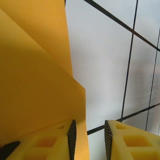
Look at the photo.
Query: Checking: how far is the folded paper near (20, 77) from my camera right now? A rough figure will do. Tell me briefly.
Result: It's about 0.06 metres away.
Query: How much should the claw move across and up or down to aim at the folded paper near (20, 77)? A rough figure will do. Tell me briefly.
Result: 0.03 metres to the left and 0.04 metres up, then it's aligned.
